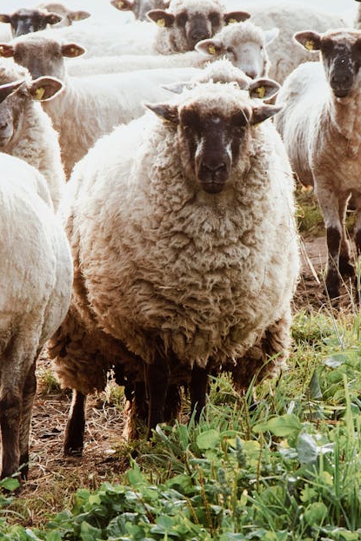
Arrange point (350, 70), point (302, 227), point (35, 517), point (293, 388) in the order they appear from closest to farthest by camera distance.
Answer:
point (35, 517), point (293, 388), point (350, 70), point (302, 227)

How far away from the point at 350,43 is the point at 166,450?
27.4 feet

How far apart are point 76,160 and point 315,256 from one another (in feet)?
7.03

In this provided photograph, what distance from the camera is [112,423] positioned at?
40.5 ft

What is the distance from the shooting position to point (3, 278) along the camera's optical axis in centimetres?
902

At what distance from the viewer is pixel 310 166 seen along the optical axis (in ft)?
55.8

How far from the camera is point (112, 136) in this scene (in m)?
11.7

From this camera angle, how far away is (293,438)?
7497mm

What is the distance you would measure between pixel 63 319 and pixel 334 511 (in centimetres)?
383

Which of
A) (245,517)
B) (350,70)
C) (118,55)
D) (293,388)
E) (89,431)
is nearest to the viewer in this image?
(245,517)

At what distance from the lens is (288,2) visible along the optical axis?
26084 mm

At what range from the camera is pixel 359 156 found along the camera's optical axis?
54.5 ft

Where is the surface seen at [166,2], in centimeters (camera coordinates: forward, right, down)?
(3096, -20, -380)

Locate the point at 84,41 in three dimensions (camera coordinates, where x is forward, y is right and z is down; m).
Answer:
(25.40, -1.11, -2.67)

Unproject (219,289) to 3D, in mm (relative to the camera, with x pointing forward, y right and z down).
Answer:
(10044, 180, 88)

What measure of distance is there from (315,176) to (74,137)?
2233mm

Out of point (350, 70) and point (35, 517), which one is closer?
point (35, 517)

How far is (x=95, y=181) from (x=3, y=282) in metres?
2.22

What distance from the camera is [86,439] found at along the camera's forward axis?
38.1ft

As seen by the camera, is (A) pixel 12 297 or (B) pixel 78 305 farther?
(B) pixel 78 305

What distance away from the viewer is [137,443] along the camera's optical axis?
385 inches

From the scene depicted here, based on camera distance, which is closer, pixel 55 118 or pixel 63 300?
pixel 63 300

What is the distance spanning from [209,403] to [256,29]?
10079 mm
